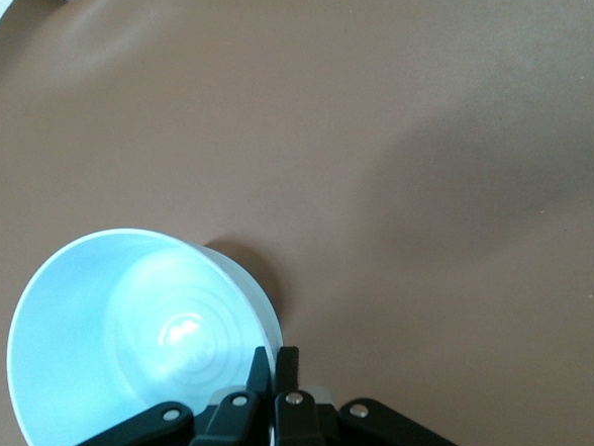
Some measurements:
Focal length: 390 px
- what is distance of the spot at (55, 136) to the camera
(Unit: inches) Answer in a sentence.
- The spot at (55, 136) lies at roughly 18 inches from the camera.
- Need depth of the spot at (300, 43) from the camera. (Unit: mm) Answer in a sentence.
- The range from the camera to the spot at (300, 43) is 347 millimetres.
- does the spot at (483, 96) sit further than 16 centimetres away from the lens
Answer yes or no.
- Yes.
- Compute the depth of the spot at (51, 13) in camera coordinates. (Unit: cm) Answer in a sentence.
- Seen from the camera, the spot at (51, 13) lies at a depth of 42 centimetres.
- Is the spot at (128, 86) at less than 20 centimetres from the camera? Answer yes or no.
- No.
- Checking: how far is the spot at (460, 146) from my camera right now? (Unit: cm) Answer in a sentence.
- Looking through the camera, the spot at (460, 146) is about 32 centimetres away.
